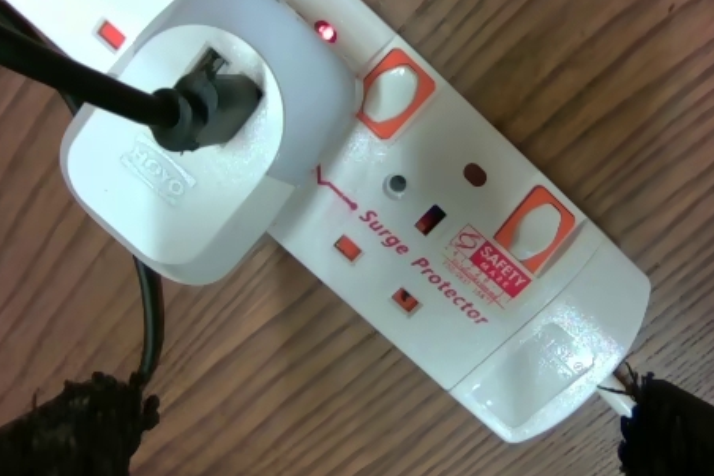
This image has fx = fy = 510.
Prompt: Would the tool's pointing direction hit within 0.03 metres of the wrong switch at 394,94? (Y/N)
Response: N

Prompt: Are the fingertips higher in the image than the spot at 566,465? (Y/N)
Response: Y

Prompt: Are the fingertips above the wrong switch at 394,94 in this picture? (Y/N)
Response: N

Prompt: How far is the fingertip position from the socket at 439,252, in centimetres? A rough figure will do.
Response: about 5 centimetres

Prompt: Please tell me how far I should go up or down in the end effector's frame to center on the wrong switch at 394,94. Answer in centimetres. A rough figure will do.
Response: up 4 centimetres

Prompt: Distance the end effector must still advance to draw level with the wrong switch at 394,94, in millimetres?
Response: about 63 millimetres

